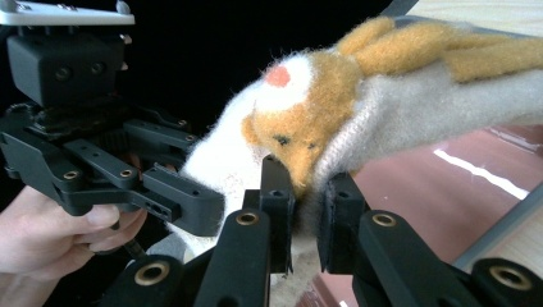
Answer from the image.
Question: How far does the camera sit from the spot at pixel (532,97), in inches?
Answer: Approx. 3.5 inches

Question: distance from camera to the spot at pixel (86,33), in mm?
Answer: Approx. 161 millimeters

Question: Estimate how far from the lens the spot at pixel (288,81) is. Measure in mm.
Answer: Approx. 92 millimeters

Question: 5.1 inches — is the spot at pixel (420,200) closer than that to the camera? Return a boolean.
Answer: False

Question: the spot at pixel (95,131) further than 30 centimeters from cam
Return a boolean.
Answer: False

